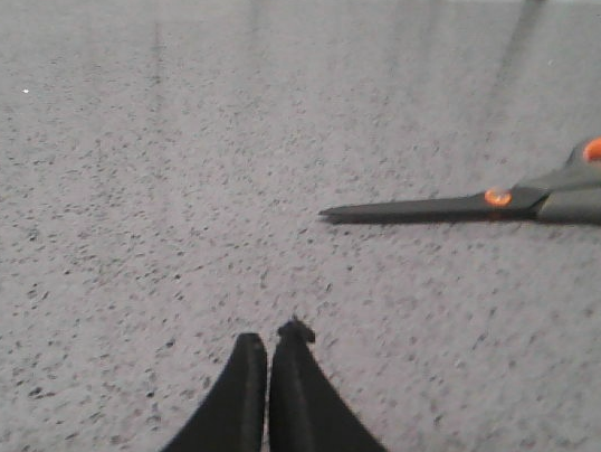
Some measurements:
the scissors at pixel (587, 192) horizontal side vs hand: right
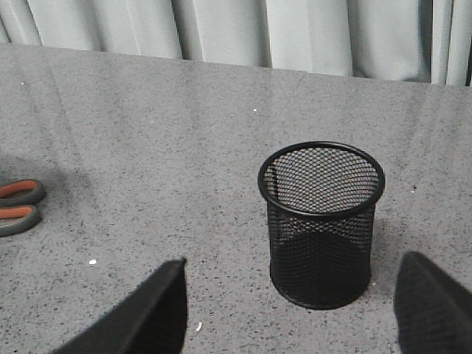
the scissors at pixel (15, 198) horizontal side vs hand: left
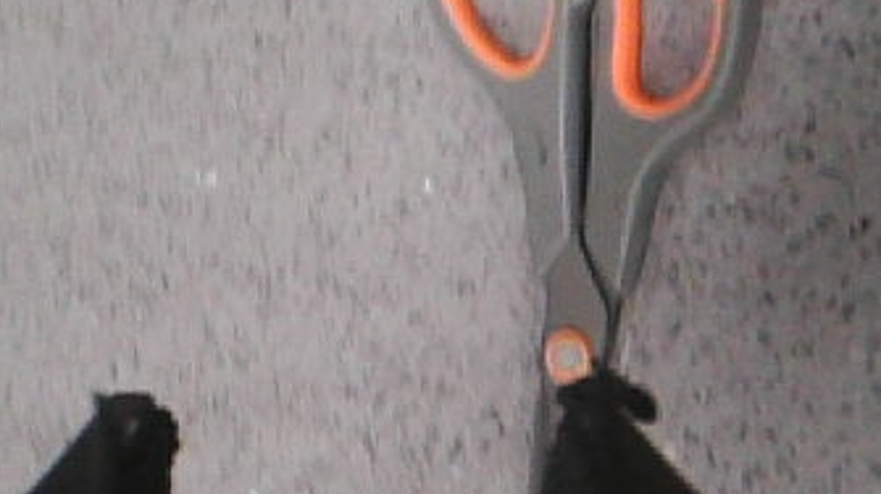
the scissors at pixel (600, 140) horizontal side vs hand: right
